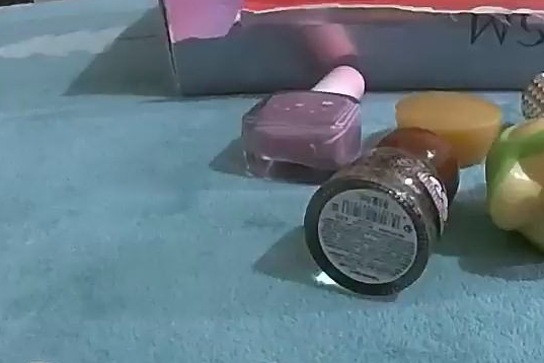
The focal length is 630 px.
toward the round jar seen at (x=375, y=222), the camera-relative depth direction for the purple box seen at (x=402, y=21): closer
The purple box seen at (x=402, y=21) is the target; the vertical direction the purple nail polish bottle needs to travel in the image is up.
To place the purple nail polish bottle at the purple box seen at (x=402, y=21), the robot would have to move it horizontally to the right in the image.
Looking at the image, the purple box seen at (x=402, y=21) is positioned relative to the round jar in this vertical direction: up.
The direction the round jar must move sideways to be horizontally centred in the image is left.
